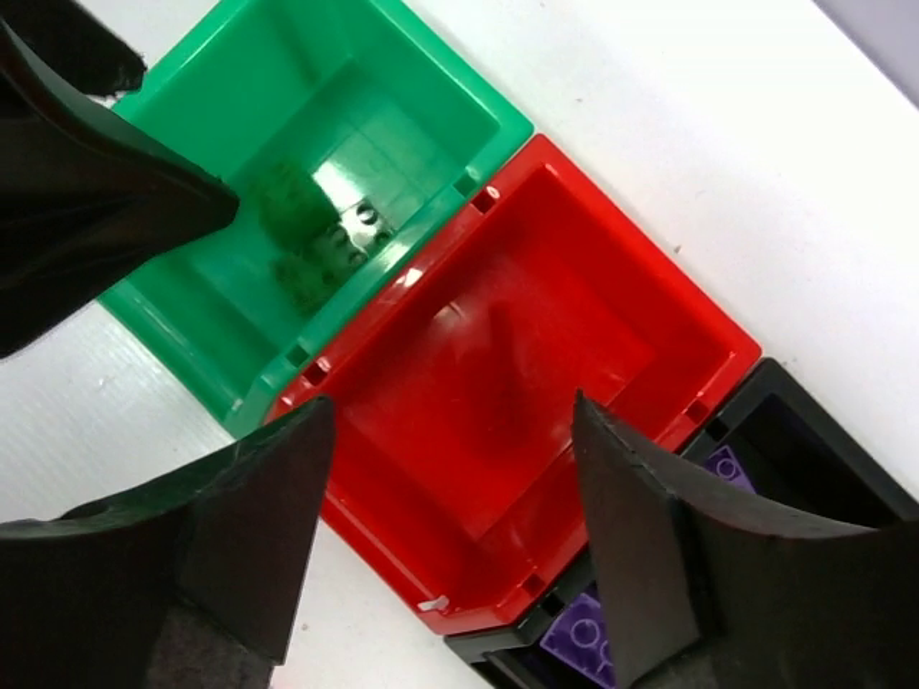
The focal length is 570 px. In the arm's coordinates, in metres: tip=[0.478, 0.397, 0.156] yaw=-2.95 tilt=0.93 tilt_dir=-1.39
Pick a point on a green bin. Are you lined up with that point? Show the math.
Green bin: at (474, 108)
Spot straight below the gripper: (459, 394)
Error right in the image ≈ 0.007 m
Error up in the image ≈ 0.111 m
Image right, in the arm's axes = (cos(yaw), sin(yaw)) = (cos(-2.95), sin(-2.95)) = (-0.982, -0.190)
Image up, in the arm's axes = (-sin(yaw), cos(yaw)) = (0.190, -0.982)
Move = error right × image right + error up × image up = 0.007 × (-0.982, -0.190) + 0.111 × (0.190, -0.982) = (0.014, -0.110) m
Target = tip + move = (0.478, 0.397) + (0.014, -0.110) = (0.492, 0.287) m
Distance to move = √(0.014² + (-0.110)²) = 0.111 m
Lined up (within 0.02 m)? 0.111 ≥ 0.02, so no
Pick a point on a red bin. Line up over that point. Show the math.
Red bin: at (632, 273)
Spot straight below the gripper: (459, 394)
Error right in the image ≈ 0.070 m
Error up in the image ≈ 0.050 m
Image right, in the arm's axes = (cos(yaw), sin(yaw)) = (cos(-2.95), sin(-2.95)) = (-0.982, -0.190)
Image up, in the arm's axes = (-sin(yaw), cos(yaw)) = (0.190, -0.982)
Move = error right × image right + error up × image up = 0.070 × (-0.982, -0.190) + 0.050 × (0.190, -0.982) = (-0.059, -0.062) m
Target = tip + move = (0.478, 0.397) + (-0.059, -0.062) = (0.419, 0.335) m
Distance to move = √((-0.059)² + (-0.062)²) = 0.086 m
Lined up before the move (within 0.02 m)? 0.086 ≥ 0.02, so no
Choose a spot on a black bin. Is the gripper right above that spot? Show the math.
Black bin: at (804, 431)
Spot straight below the gripper: (459, 394)
Error right in the image ≈ 0.135 m
Error up in the image ≈ -0.013 m
Image right, in the arm's axes = (cos(yaw), sin(yaw)) = (cos(-2.95), sin(-2.95)) = (-0.982, -0.190)
Image up, in the arm's axes = (-sin(yaw), cos(yaw)) = (0.190, -0.982)
Move = error right × image right + error up × image up = 0.135 × (-0.982, -0.190) + (-0.013) × (0.190, -0.982) = (-0.135, -0.013) m
Target = tip + move = (0.478, 0.397) + (-0.135, -0.013) = (0.343, 0.384) m
Distance to move = √((-0.135)² + (-0.013)²) = 0.136 m
Lined up (within 0.02 m)? 0.136 ≥ 0.02, so no
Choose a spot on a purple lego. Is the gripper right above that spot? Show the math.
Purple lego: at (586, 642)
Spot straight below the gripper: (459, 394)
Error right in the image ≈ 0.060 m
Error up in the image ≈ -0.116 m
Image right, in the arm's axes = (cos(yaw), sin(yaw)) = (cos(-2.95), sin(-2.95)) = (-0.982, -0.190)
Image up, in the arm's axes = (-sin(yaw), cos(yaw)) = (0.190, -0.982)
Move = error right × image right + error up × image up = 0.060 × (-0.982, -0.190) + (-0.116) × (0.190, -0.982) = (-0.081, 0.103) m
Target = tip + move = (0.478, 0.397) + (-0.081, 0.103) = (0.397, 0.500) m
Distance to move = √((-0.081)² + 0.103²) = 0.131 m
Lined up (within 0.02 m)? 0.131 ≥ 0.02, so no
